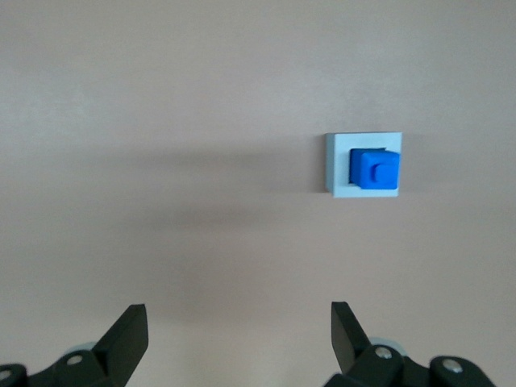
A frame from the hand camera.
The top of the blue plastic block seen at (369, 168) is 14cm above the table.
